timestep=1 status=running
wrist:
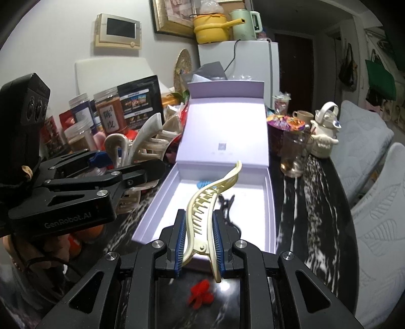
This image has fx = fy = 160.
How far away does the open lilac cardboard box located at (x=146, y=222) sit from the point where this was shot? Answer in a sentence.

It's roughly 0.264m from the lens.

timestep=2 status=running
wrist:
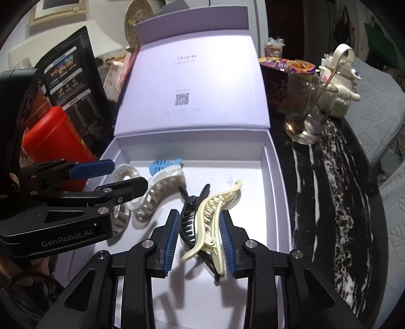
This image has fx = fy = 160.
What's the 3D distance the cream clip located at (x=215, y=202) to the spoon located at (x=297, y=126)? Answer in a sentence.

My estimate is 0.199m.

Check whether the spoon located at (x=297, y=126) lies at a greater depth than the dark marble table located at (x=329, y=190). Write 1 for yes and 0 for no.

1

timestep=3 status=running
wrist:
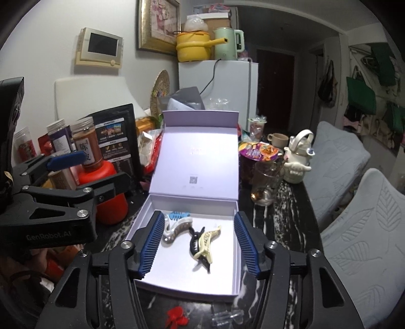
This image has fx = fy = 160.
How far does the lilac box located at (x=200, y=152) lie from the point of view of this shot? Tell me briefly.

About 0.420m.

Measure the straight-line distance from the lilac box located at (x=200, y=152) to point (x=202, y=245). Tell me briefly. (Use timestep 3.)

Best guess: 0.242m.

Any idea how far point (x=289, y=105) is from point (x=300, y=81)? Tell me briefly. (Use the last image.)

Just about 0.671m.

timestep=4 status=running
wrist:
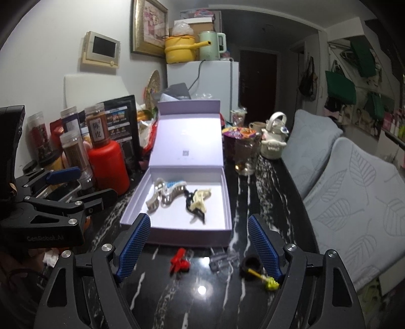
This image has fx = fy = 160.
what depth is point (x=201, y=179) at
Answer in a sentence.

The camera is 0.469m from point (x=201, y=179).

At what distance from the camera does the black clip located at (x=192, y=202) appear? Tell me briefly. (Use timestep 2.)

0.166m from the camera.

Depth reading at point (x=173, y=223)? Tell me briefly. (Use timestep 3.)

0.371m, roughly.

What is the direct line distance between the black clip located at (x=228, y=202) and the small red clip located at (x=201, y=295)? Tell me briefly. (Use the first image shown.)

Roughly 0.203m.

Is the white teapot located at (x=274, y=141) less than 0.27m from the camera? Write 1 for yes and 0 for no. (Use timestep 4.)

0

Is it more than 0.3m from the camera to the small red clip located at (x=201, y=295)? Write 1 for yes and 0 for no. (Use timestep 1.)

0

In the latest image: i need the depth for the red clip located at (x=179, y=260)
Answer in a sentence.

It's 0.243m away.

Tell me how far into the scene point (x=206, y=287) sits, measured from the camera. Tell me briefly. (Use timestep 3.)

Somewhere near 0.236m.

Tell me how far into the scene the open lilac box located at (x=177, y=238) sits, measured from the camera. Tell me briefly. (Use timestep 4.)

Depth: 0.281m.

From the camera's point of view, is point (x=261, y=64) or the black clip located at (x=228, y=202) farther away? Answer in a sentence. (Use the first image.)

I'd go with point (x=261, y=64).

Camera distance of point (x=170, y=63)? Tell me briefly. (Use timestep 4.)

0.902m, roughly.

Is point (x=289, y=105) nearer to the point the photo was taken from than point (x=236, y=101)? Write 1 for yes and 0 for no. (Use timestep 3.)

0

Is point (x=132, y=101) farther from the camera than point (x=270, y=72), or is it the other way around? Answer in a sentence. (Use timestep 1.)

My answer is point (x=270, y=72).

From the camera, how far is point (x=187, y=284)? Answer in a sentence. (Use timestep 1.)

I'd say 0.206m.

